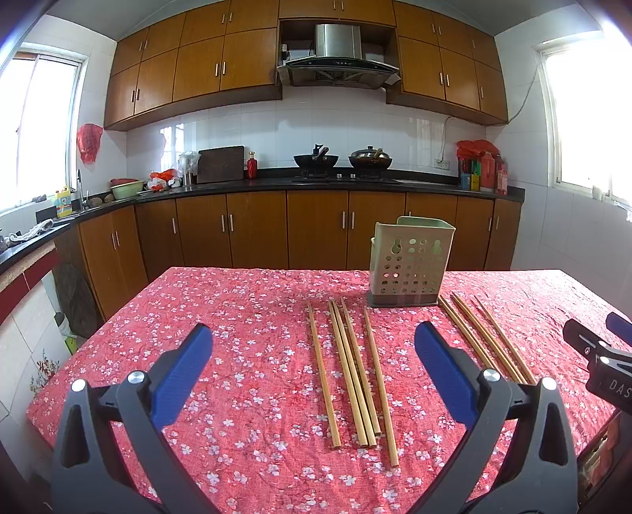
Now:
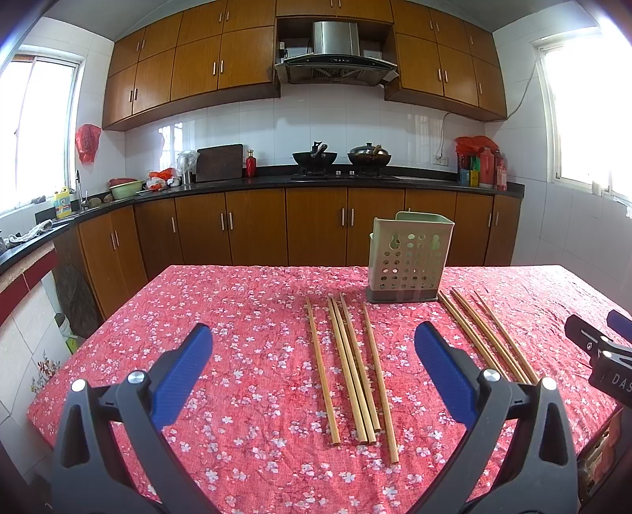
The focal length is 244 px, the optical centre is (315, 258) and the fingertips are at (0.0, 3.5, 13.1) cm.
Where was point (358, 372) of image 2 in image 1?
[358, 376]
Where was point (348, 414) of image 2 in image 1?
[348, 417]
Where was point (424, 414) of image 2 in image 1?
[424, 418]
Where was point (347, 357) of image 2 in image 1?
[348, 361]
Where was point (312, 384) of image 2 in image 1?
[312, 388]
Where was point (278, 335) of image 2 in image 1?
[279, 338]
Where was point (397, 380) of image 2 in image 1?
[398, 384]
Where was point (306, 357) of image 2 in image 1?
[307, 361]
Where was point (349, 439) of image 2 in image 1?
[350, 443]
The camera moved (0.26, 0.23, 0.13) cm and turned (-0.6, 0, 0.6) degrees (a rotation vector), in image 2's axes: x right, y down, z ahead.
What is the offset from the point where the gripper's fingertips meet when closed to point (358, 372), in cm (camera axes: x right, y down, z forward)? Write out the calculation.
Match in image 1: (358, 376)
Lens distortion: small
Without the rotation = (358, 376) rotated by (0.6, 0, -0.6) degrees = (359, 372)
Parallax in x = 359 - 358 = 1 px, too small to triangulate
Depth: about 25.4 cm
Right of the camera: about 4.9 cm
Down from the camera: about 13.0 cm
From the fingertips = (right, down, depth) - fingertips = (4.9, 13.0, 25.4) - (0.0, 3.5, 13.1) = (4.9, 9.5, 12.3) cm
Would closing now pinch that exact spot? no
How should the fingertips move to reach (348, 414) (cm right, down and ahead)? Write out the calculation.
Match in image 1: (348, 417)
Lens distortion: too large to triangulate
Depth: about 20.0 cm
Right of the camera: about 3.2 cm
Down from the camera: about 15.1 cm
From the fingertips = (right, down, depth) - fingertips = (3.2, 15.1, 20.0) - (0.0, 3.5, 13.1) = (3.2, 11.6, 6.9) cm
Would closing now pinch that exact spot? no
